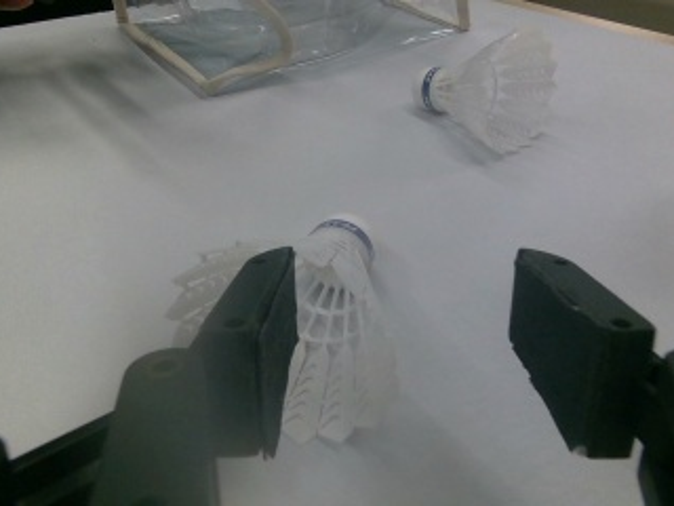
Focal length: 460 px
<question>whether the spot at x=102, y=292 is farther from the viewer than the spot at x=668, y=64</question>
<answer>no</answer>
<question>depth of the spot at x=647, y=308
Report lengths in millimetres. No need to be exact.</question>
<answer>161 mm</answer>
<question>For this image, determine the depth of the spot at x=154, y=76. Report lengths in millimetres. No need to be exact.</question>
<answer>345 mm</answer>
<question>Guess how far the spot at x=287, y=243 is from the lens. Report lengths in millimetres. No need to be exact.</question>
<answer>200 mm</answer>
